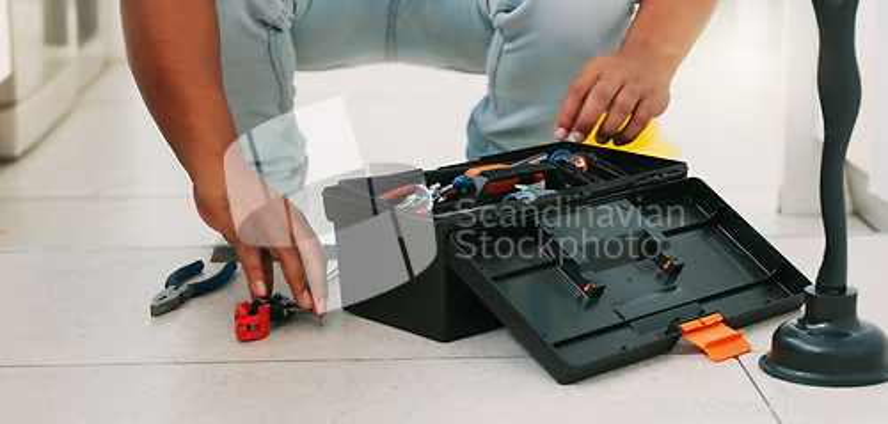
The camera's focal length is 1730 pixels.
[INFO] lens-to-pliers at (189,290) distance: 7 ft.
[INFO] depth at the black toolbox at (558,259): 6 ft.
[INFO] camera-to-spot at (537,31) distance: 7 ft.
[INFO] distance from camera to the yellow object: 8 ft.
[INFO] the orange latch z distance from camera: 6 ft.
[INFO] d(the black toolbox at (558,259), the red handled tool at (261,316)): 1 ft.
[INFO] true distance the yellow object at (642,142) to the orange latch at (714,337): 2 ft.
